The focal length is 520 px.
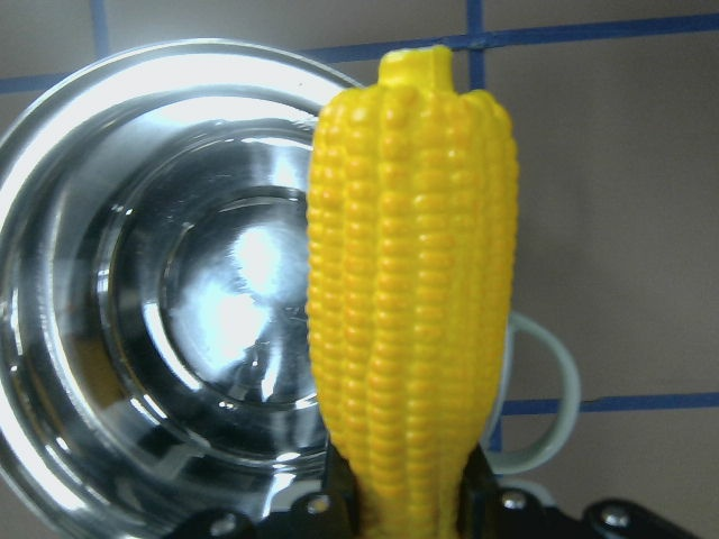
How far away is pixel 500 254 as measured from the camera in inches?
5.00

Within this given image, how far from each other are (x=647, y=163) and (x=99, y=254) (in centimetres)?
33.0

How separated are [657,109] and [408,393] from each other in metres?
0.295

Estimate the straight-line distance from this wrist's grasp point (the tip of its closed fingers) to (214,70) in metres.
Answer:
0.164

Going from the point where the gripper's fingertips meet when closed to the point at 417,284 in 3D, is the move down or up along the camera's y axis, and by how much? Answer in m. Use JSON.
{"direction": "up", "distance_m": 0.055}

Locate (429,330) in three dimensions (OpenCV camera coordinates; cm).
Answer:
(1.6, 1.4, 12.3)

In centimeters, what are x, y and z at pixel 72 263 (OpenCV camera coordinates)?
(-14.6, -0.4, 26.3)

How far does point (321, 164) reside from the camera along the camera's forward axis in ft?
0.408

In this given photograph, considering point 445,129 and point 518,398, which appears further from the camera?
point 518,398

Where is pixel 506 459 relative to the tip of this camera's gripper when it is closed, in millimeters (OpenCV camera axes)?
(51, 25, 68)

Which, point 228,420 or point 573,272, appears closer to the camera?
point 228,420

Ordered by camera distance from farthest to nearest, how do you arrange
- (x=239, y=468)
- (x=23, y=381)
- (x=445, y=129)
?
(x=239, y=468)
(x=23, y=381)
(x=445, y=129)

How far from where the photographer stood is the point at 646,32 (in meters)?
0.321

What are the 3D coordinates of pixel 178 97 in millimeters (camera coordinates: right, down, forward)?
(-78, -74, 222)

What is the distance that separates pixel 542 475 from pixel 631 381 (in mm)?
87

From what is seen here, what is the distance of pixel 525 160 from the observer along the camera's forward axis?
0.334 meters

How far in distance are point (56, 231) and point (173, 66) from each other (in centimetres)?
10.1

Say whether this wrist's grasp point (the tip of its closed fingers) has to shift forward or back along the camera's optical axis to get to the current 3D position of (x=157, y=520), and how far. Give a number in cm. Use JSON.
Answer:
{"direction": "forward", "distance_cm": 8.4}

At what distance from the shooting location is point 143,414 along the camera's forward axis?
0.291 m

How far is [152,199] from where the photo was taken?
11.22 inches

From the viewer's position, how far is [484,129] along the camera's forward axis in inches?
4.66

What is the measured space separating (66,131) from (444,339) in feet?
0.623

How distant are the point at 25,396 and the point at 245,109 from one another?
0.166 m

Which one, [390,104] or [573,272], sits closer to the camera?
[390,104]

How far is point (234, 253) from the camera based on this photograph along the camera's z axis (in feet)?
1.043

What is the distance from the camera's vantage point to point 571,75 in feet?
1.071

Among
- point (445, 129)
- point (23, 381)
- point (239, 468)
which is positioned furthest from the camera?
point (239, 468)
